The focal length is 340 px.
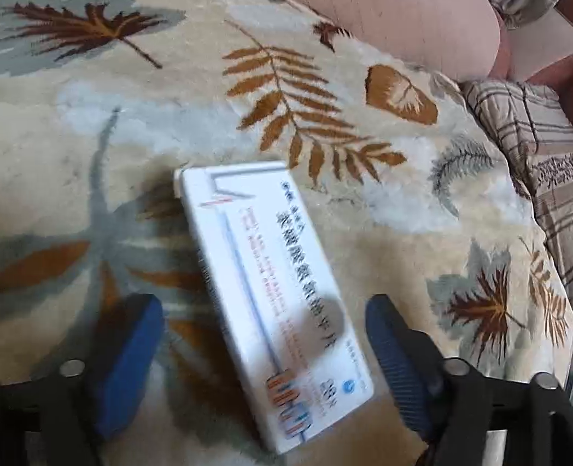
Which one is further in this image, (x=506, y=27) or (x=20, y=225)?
(x=506, y=27)

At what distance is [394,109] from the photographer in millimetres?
318

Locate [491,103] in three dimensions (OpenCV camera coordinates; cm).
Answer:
(36.8, -22.0, 48.3)

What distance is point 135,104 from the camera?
14.9 cm

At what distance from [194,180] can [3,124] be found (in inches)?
3.86

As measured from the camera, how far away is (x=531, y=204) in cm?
40.8

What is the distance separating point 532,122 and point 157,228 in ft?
2.14

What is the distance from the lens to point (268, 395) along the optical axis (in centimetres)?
11.2

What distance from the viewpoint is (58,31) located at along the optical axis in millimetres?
146

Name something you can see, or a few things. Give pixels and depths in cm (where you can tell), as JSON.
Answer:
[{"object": "leaf-print blanket", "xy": [22, 153], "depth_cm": 10.7}, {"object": "white box", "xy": [276, 306]}]

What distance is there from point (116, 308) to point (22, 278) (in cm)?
3.8

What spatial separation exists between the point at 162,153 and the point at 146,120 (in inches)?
0.84

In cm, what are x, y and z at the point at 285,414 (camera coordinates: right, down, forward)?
(0.1, 6.8, 11.3)

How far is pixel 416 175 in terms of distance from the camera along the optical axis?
270 mm

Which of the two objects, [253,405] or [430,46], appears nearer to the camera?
[253,405]

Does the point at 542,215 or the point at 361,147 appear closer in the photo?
the point at 361,147

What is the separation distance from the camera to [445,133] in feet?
1.19

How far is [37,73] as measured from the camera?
0.13 meters
